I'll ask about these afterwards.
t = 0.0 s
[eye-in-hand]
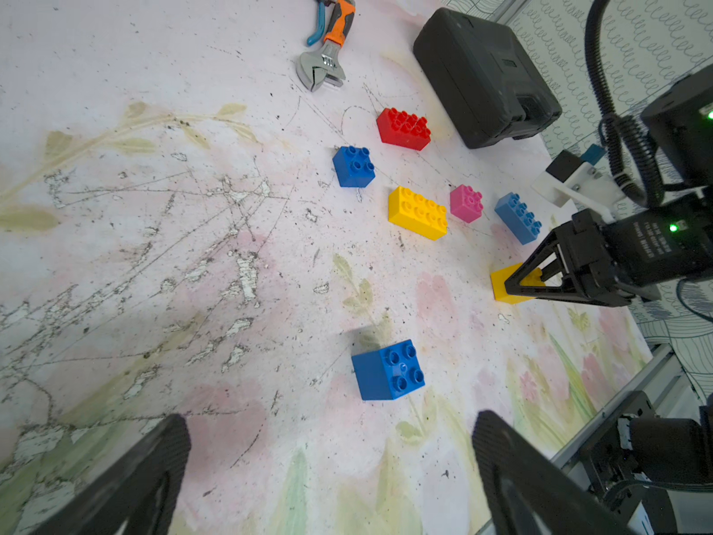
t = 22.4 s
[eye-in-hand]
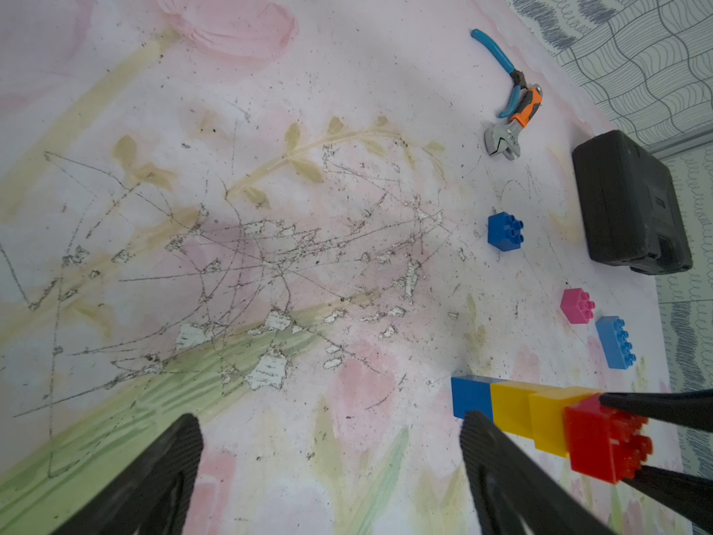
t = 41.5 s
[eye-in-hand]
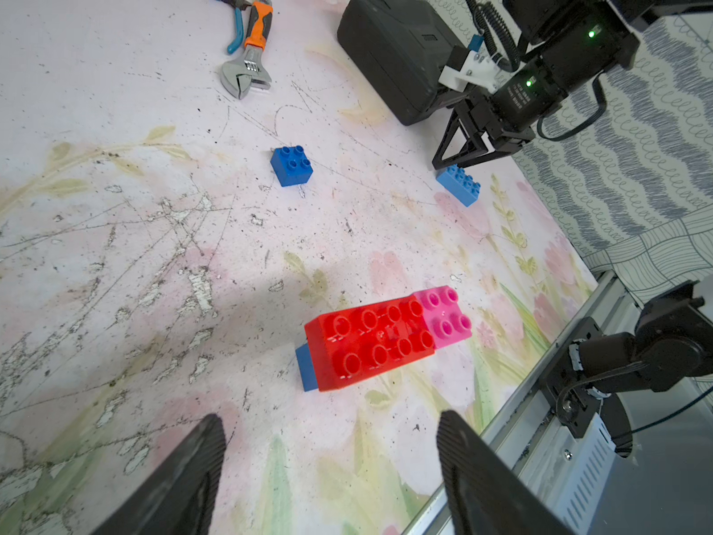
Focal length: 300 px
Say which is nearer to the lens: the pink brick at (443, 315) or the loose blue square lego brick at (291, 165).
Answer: the pink brick
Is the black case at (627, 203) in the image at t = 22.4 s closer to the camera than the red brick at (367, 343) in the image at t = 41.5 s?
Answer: nope
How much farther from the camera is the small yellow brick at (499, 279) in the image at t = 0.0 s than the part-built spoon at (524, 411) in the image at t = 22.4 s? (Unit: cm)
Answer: 14.2 cm
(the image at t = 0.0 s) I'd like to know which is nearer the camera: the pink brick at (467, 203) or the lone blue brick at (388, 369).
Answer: the lone blue brick
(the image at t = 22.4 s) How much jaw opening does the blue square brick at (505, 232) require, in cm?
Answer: 3.7 cm
